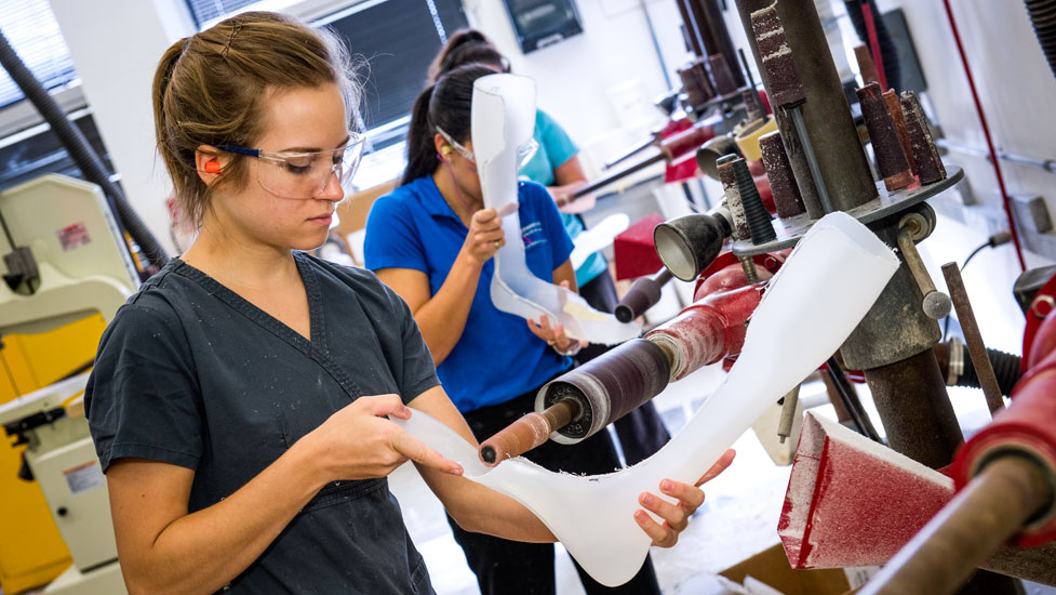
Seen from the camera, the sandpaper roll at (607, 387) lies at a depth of 1.09 metres.
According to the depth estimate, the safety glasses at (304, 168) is 1.34 metres from the camera.
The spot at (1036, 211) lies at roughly 1.77 metres from the camera.
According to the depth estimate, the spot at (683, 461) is 1.14 metres from the camera.
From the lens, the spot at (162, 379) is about 1.25 metres away.
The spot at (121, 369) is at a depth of 1.24 metres.
